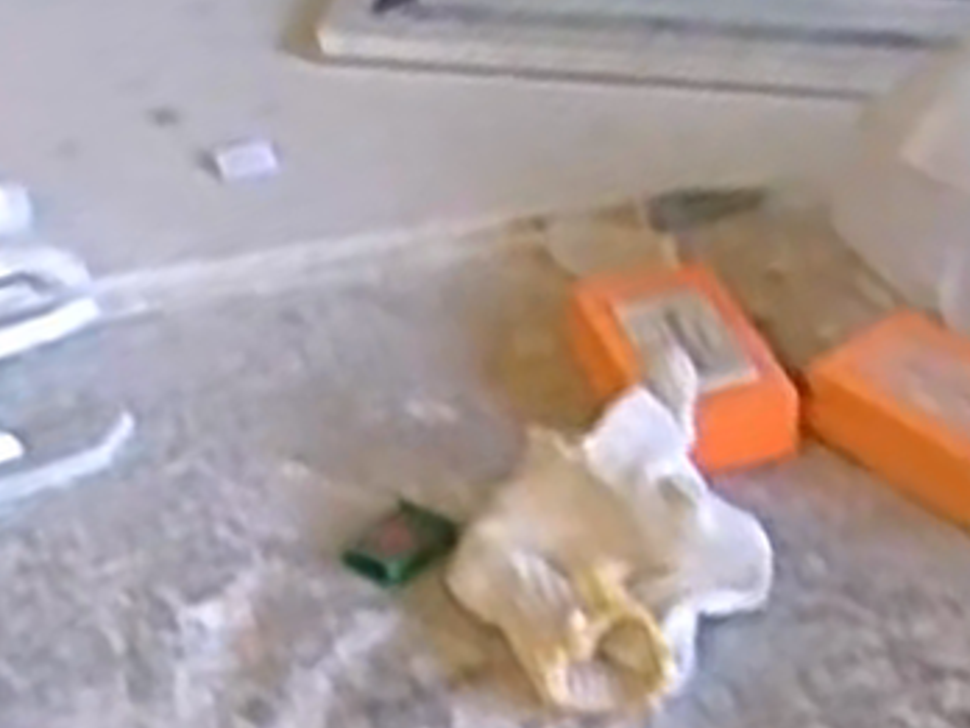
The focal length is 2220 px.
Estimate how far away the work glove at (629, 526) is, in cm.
72.6
